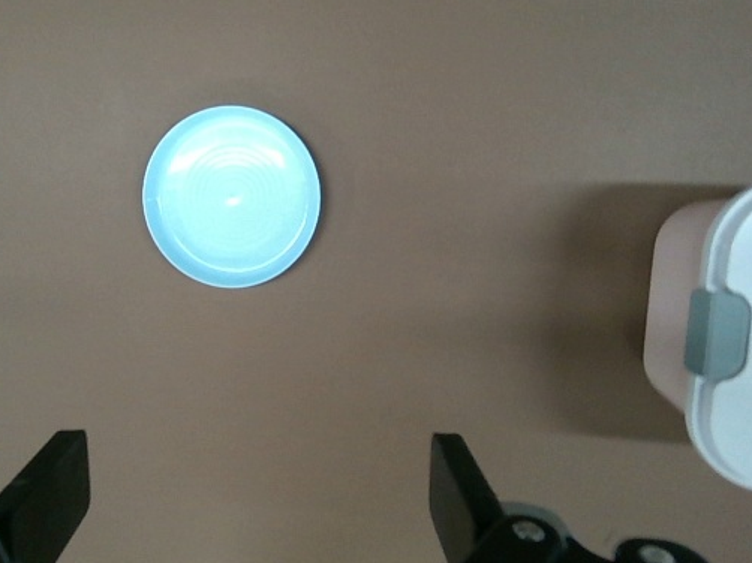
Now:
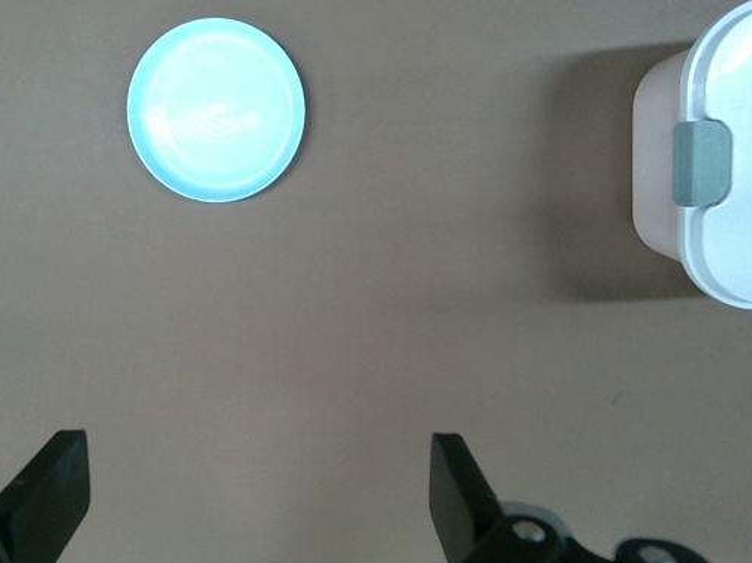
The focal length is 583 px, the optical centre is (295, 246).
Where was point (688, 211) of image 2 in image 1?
[698, 380]
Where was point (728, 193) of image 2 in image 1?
[742, 370]
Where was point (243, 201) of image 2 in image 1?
[247, 289]
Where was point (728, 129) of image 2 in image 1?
[749, 305]
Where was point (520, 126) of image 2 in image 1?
[537, 248]
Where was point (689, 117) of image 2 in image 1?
[709, 285]
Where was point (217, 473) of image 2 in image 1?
[190, 554]
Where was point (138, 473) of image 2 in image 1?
[110, 542]
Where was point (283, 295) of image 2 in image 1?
[277, 385]
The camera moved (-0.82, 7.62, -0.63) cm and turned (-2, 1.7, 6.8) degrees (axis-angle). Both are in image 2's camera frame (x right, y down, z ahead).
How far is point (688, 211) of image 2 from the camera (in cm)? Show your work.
In image 1: (698, 380)
Lens distortion: small
With the camera's turn undone = (698, 380) rotated by (2, -1.7, -6.8) degrees = (682, 310)
Parallax in y = 310 - 211 = 99 px
Pixels from centre = 310 - 246 = 64 px
Depth = (focal length * move down - pixels from centre * move ahead) / parallax = (583 * 7.62 - 64 * (-0.63)) / 99 = (4442.46 - (-40.32)) / 99 = 4482.78 / 99 = 45.3 cm
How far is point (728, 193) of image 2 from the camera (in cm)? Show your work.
In image 1: (742, 370)
Lens distortion: small
With the camera's turn undone = (742, 370) rotated by (2, -1.7, -6.8) degrees = (723, 295)
Parallax in y = 295 - 193 = 102 px
Pixels from centre = 295 - 246 = 49 px
Depth = (focal length * move down - pixels from centre * move ahead) / parallax = (583 * 7.62 - 49 * (-0.63)) / 102 = (4442.46 - (-30.87)) / 102 = 4473.33 / 102 = 43.9 cm
